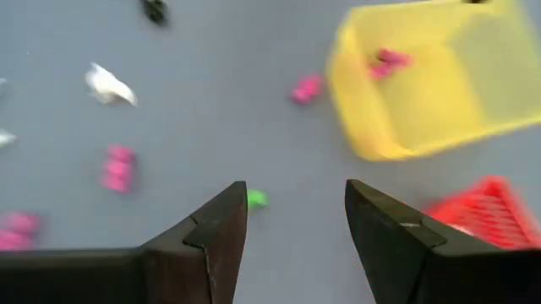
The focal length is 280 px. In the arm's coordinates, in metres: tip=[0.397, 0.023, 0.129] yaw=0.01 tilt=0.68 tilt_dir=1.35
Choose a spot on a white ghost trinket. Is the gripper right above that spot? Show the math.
White ghost trinket: at (112, 89)
Going straight down, the gripper lands at: (253, 219)
Error right in the picture ≈ -0.121 m
Error up in the picture ≈ 0.100 m
Picture right, in the arm's axes = (cos(yaw), sin(yaw)) = (cos(0.01), sin(0.01)) = (1.000, 0.010)
Picture up, in the arm's axes = (-sin(yaw), cos(yaw)) = (-0.010, 1.000)
Move = error right · picture right + error up · picture up = -0.121 · (1.000, 0.010) + 0.100 · (-0.010, 1.000) = (-0.122, 0.099) m
Goal = tip + move = (0.397, 0.023) + (-0.122, 0.099) = (0.275, 0.122) m
Distance to move = √((-0.122)² + 0.099²) = 0.157 m
Lined up (within 0.02 m)? 0.157 ≥ 0.02, so no
